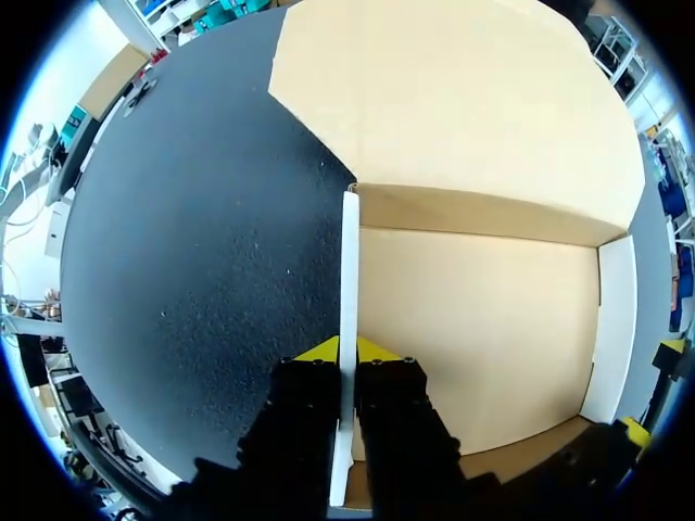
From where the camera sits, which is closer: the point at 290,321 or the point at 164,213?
the point at 290,321

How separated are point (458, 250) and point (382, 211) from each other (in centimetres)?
4.2

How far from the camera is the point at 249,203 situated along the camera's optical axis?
12.4 centimetres

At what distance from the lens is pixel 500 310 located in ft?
0.314

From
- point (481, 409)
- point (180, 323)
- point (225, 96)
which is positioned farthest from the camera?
point (225, 96)

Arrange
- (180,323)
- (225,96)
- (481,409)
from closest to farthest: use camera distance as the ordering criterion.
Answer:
(481,409) → (180,323) → (225,96)

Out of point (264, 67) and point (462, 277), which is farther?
point (264, 67)

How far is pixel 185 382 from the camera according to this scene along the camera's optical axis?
0.107 m

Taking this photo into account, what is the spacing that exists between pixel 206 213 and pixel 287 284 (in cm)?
7.5

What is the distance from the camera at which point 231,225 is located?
4.82 inches

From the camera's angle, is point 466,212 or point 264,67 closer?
point 466,212

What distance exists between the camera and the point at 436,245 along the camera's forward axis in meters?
0.106

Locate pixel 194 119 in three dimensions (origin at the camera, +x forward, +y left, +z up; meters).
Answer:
(0.150, 0.144, 0.126)

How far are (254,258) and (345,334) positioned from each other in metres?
0.067

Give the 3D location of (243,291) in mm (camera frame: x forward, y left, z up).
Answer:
(115, 58, -20)

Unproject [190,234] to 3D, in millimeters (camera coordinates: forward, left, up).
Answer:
(125, 105, 13)

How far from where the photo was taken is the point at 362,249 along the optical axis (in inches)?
4.39

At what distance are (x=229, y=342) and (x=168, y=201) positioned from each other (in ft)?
0.387

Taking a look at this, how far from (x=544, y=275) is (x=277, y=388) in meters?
0.141

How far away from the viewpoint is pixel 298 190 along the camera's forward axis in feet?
0.400

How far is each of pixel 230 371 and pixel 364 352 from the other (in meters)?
0.085

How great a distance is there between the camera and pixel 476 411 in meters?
0.088

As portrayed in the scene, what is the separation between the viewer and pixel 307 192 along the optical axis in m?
0.121
